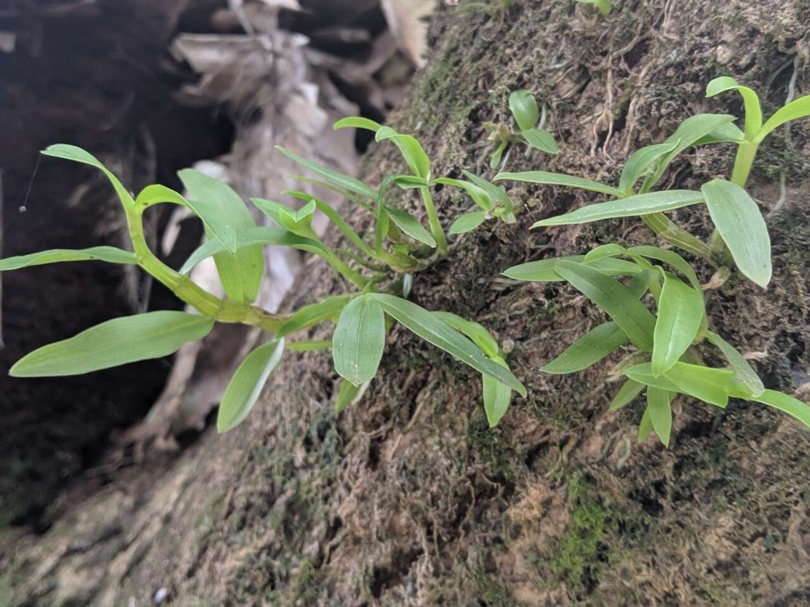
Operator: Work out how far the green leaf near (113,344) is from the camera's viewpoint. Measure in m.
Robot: 0.192 m
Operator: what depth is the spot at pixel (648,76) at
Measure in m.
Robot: 0.219 m
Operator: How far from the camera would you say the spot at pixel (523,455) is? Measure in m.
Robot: 0.224 m
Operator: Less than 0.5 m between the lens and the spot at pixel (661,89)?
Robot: Yep
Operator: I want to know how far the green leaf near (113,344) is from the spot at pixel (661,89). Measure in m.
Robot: 0.158 m
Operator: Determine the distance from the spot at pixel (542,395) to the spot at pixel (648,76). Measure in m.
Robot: 0.094 m
